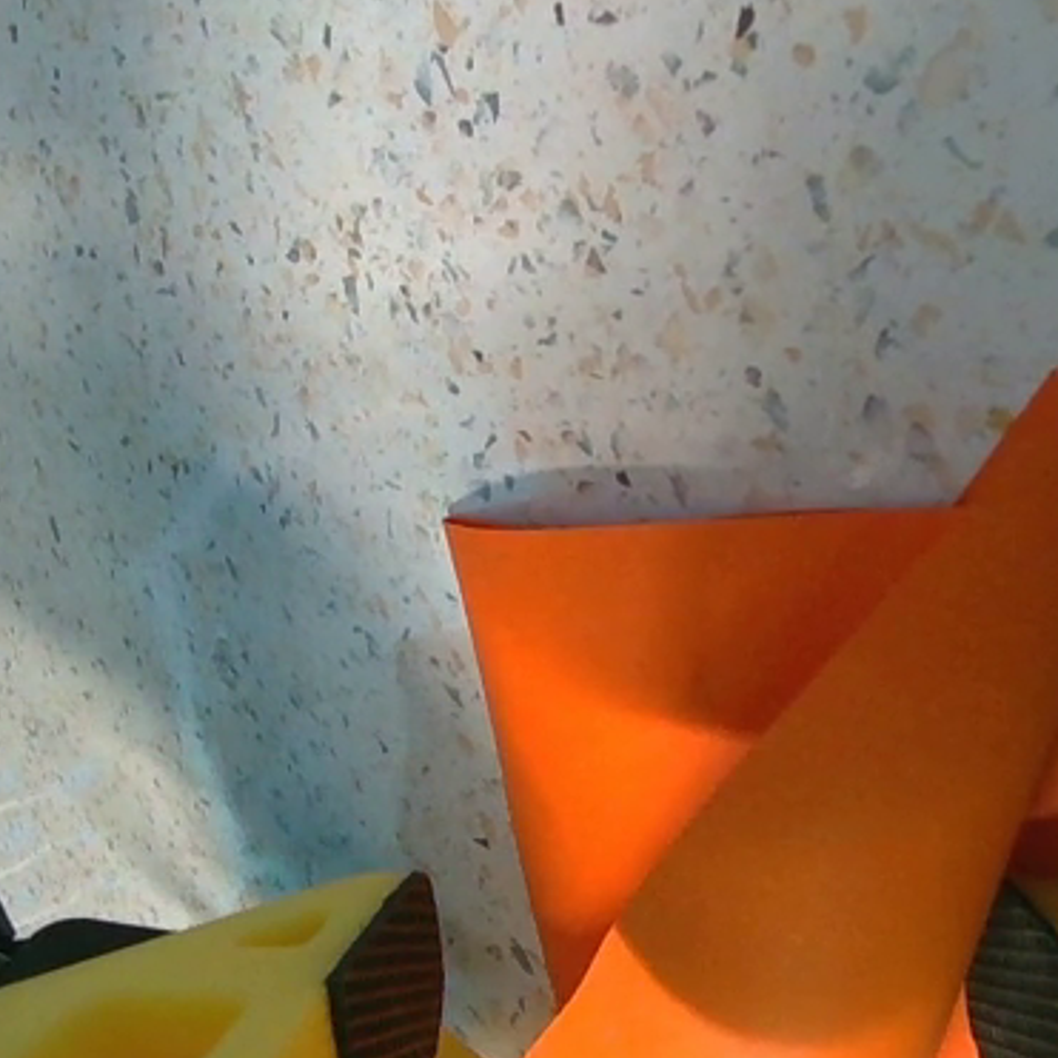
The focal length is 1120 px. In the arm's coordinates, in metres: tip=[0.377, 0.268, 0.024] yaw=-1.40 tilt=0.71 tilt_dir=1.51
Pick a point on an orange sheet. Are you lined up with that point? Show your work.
Orange sheet: at (788, 737)
Spot straight below the gripper: (710, 928)
Error right in the image ≈ 0.006 m
Error up in the image ≈ 0.019 m
Image right, in the arm's axes = (cos(yaw), sin(yaw)) = (cos(-1.40), sin(-1.40)) = (0.170, -0.985)
Image up, in the arm's axes = (-sin(yaw), cos(yaw)) = (0.985, 0.170)
Move = error right × image right + error up × image up = 0.006 × (0.170, -0.985) + 0.019 × (0.985, 0.170) = (0.020, -0.003) m
New position = tip + move = (0.377, 0.268) + (0.020, -0.003) = (0.397, 0.265) m
Length of the move = √(0.020² + (-0.003)²) = 0.02022 m
Lined up (within 0.02 m)? 0.02022 ≥ 0.02, so no
